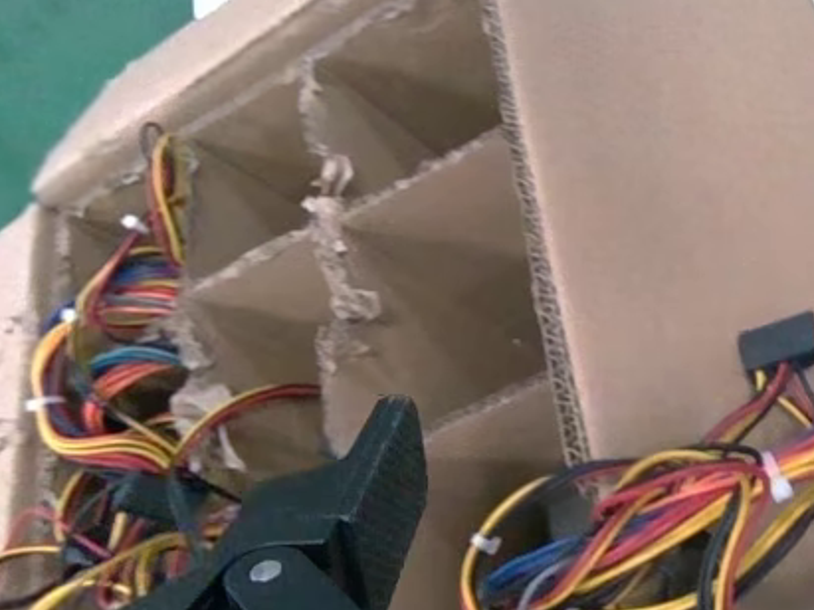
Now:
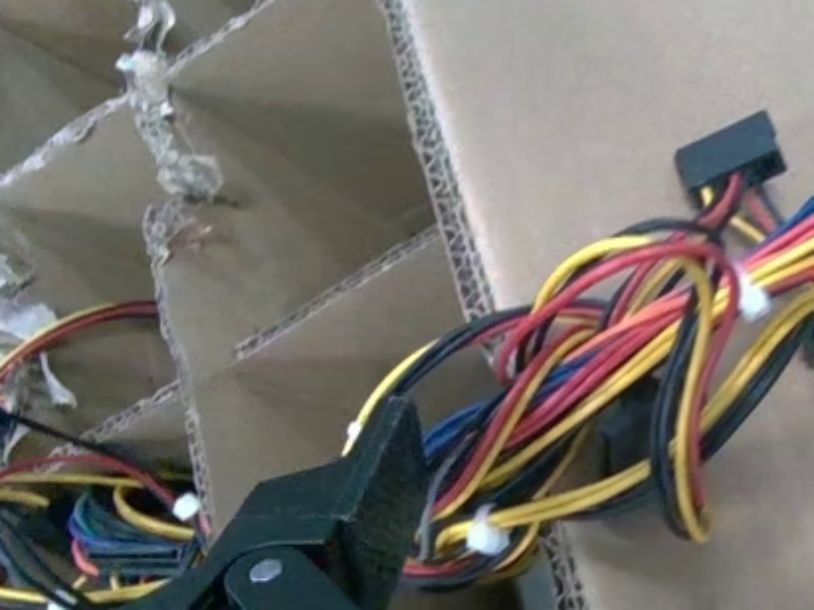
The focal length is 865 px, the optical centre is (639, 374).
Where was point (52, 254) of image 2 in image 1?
[232, 343]
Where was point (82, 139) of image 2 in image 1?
[270, 259]
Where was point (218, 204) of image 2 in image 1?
[372, 324]
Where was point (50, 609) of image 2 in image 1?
out of view
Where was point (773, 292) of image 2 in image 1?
[797, 481]
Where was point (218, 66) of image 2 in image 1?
[384, 214]
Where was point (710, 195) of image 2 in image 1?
[762, 377]
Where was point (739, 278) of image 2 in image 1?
[773, 471]
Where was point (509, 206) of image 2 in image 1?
[608, 374]
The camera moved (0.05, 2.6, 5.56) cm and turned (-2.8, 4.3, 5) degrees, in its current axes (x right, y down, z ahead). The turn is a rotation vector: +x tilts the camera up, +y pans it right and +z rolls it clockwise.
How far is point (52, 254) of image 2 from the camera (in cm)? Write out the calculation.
Match in image 1: (232, 343)
Lens distortion: small
With the camera's turn undone = (232, 343) rotated by (2.8, -4.3, -5) degrees = (146, 339)
Shift in x = 146 - 52 = 94 px
Pixels from centre = 146 - 639 = -493 px
Depth = (focal length * move right - pixels from centre * move ahead) / shift = (865 * 0.05 - (-493) * 5.56) / 94 = (43.25 - (-2741.08)) / 94 = 2784.33 / 94 = 29.6 cm
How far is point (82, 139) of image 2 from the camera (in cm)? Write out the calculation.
Match in image 1: (270, 259)
Lens distortion: small
With the camera's turn undone = (270, 259) rotated by (2.8, -4.3, -5) degrees = (177, 248)
Shift in y = 248 - 139 = 109 px
Pixels from centre = 248 - 374 = -126 px
Depth = (focal length * move down - pixels from centre * move ahead) / shift = (865 * 2.6 - (-126) * 5.56) / 109 = (2249 - (-700.56)) / 109 = 2949.56 / 109 = 27.1 cm
